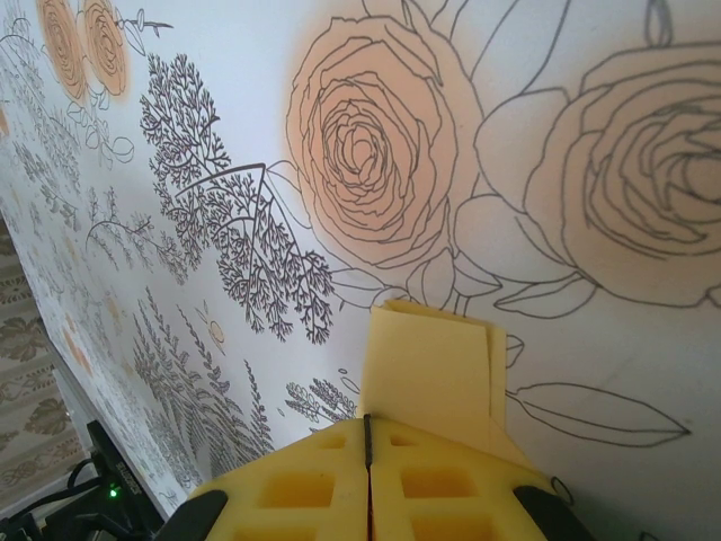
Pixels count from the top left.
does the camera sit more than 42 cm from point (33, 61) No.
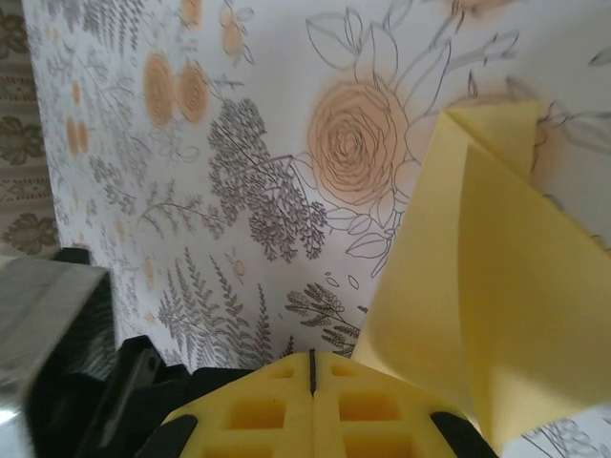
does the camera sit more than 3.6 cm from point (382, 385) Yes.
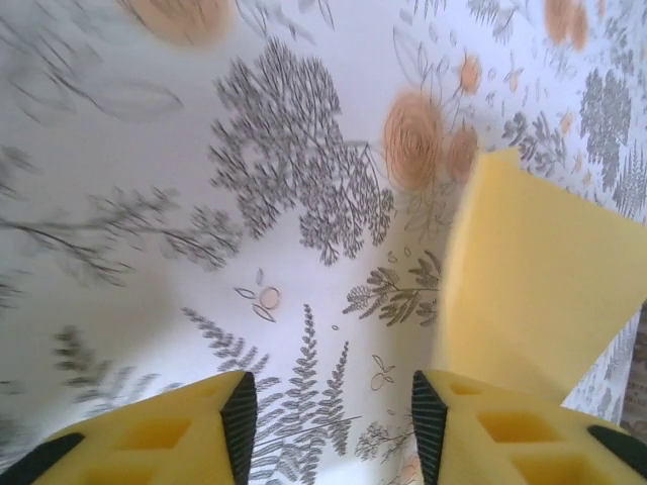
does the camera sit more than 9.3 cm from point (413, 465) Yes.
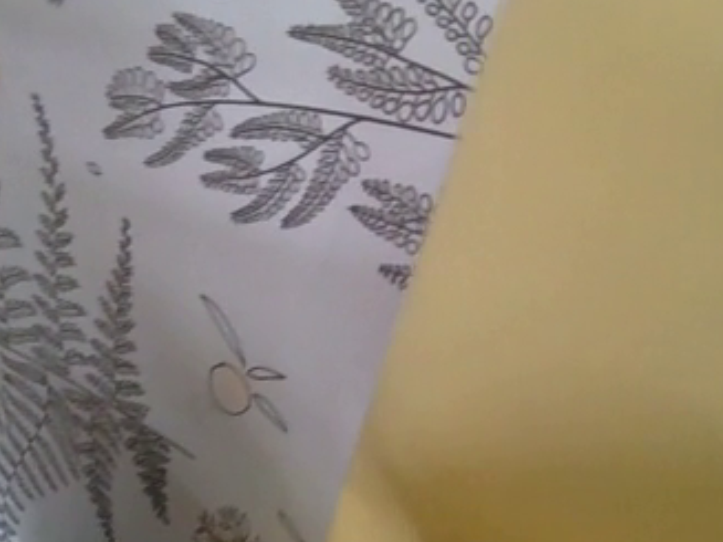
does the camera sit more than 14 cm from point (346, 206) No.
